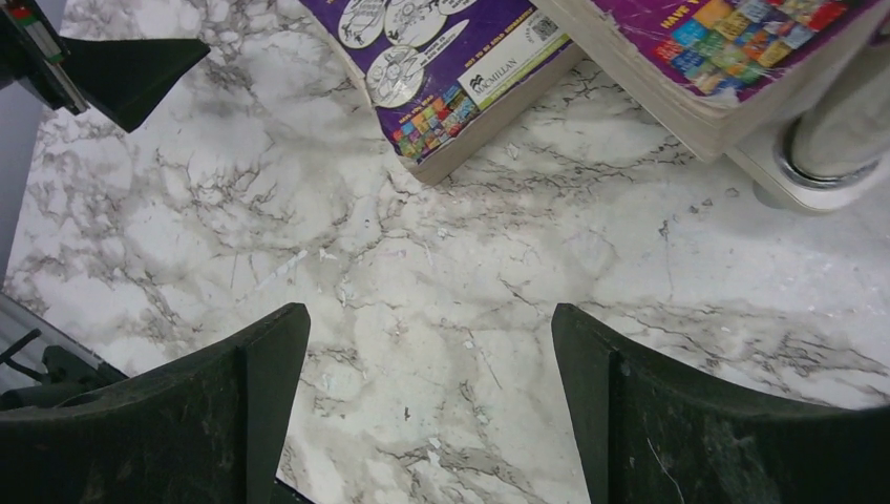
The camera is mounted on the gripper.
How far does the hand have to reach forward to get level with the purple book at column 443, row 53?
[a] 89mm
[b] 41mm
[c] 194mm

[c] 194mm

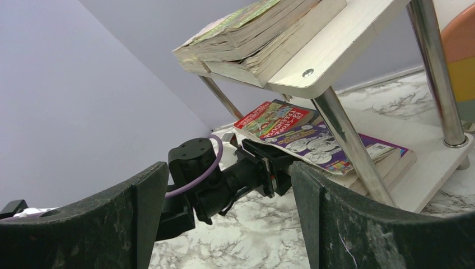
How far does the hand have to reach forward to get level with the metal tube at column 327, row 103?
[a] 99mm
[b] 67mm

[a] 99mm

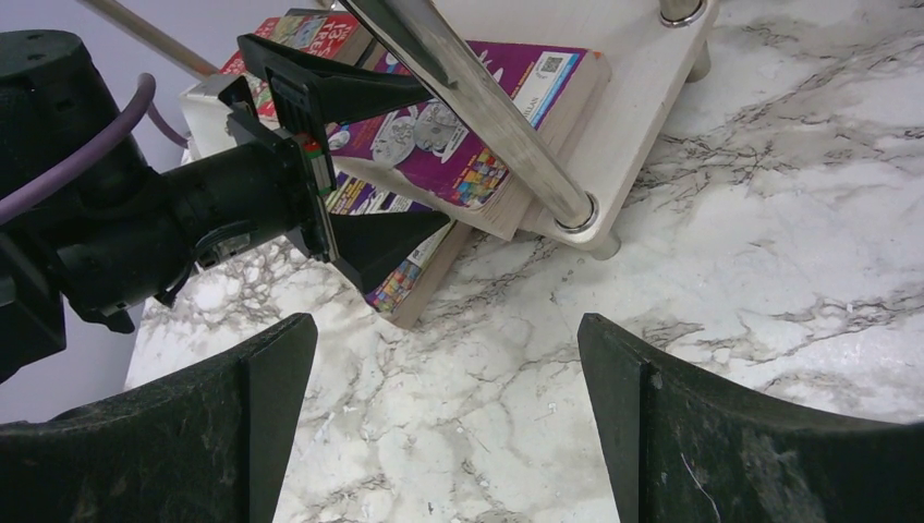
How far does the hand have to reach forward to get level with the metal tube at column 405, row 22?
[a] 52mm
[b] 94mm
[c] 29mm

[b] 94mm

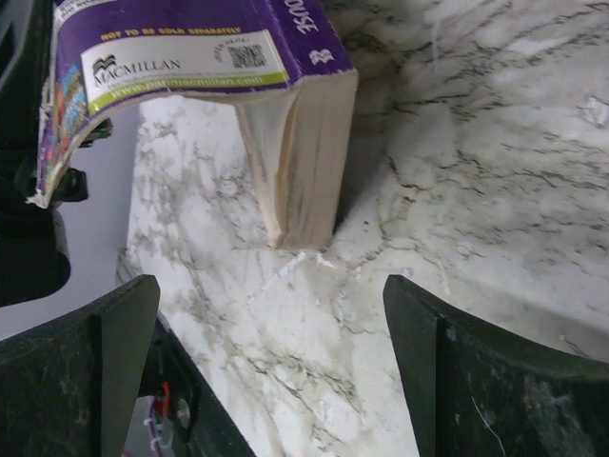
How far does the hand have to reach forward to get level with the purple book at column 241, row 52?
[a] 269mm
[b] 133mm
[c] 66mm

[c] 66mm

